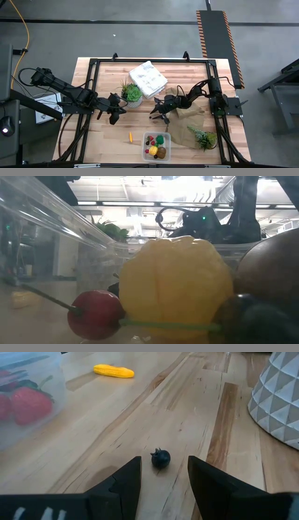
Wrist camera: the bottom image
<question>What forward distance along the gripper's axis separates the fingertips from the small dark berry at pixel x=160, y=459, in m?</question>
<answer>0.005 meters forward.</answer>
